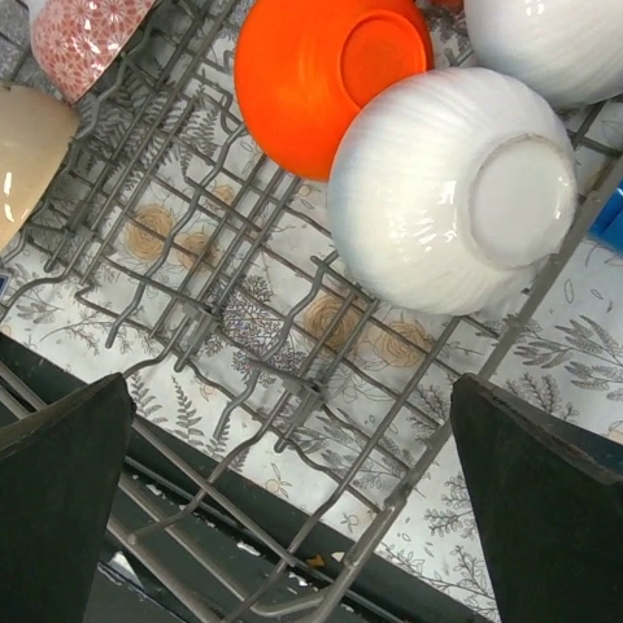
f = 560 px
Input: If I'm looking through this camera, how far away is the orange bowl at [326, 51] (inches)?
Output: about 10.0 in
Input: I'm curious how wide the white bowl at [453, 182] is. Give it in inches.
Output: about 4.1 in
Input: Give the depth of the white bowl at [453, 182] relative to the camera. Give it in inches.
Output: about 8.6 in
